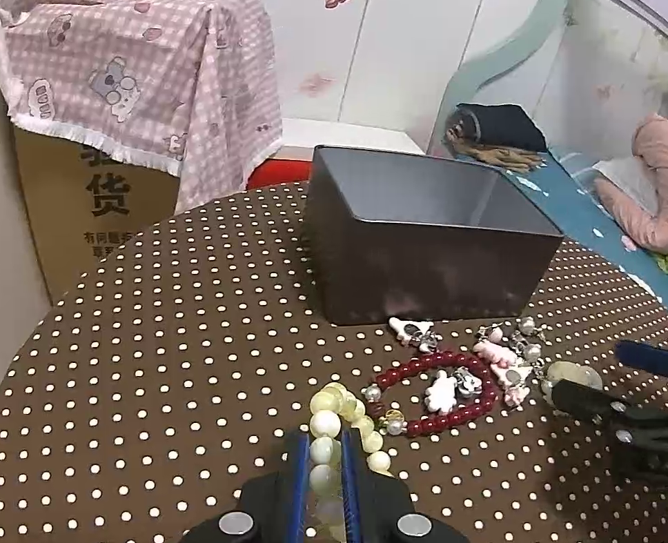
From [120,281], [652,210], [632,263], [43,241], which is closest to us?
[120,281]

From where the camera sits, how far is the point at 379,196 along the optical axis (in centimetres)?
30.2

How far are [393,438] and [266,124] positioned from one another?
1.197m

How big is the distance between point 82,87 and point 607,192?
1.679 metres

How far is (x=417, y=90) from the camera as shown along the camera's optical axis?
1.528 m

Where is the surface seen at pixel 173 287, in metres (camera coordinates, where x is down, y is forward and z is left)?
(0.008, 0.241, 0.095)

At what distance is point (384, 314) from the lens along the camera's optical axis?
243 mm

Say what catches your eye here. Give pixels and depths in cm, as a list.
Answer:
- table (189, 356): 20.2 cm

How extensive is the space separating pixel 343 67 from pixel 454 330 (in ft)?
4.660

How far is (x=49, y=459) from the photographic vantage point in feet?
0.460

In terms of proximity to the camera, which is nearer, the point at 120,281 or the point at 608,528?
the point at 608,528

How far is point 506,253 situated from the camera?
234 millimetres

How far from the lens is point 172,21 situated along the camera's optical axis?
0.615 m

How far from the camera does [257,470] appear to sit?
0.528 ft

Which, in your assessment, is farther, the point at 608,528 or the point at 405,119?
the point at 405,119

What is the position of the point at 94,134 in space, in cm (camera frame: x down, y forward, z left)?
(-27.2, 68.4, 44.0)

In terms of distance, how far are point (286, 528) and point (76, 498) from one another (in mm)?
117

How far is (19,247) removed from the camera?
2.620ft
